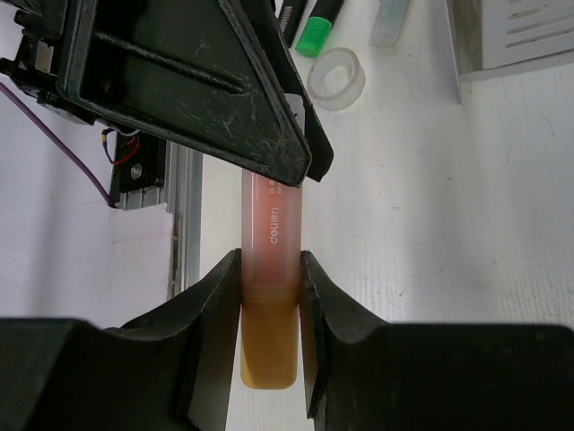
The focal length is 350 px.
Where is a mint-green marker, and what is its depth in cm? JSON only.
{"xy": [321, 20], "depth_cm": 33.2}
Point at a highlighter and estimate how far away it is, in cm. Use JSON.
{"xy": [272, 204], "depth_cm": 13.1}
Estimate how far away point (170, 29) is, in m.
0.116
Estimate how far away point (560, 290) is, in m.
0.220
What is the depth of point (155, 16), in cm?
11.6
